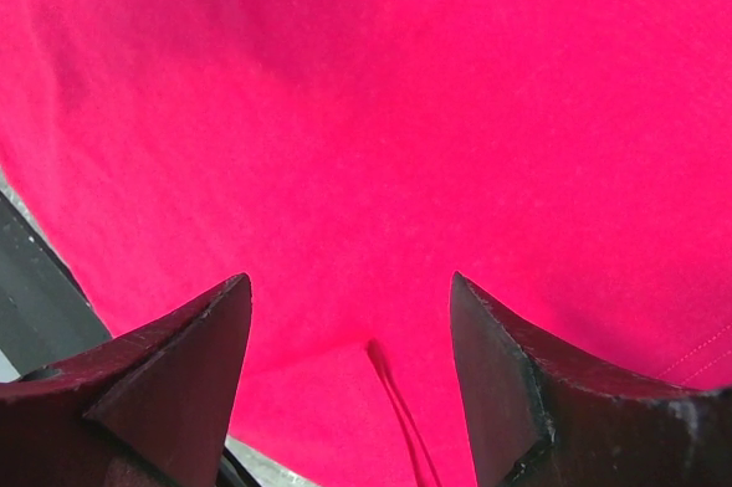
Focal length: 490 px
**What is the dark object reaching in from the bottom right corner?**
It is one of the gripper's dark fingers.

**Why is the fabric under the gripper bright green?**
It isn't green; the fabric is a bright pinkish red.

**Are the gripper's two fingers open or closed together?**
Open, with a gap between them.

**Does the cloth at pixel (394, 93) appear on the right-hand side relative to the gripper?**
yes

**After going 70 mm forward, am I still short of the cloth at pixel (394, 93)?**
yes

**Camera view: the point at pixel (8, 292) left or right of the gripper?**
left

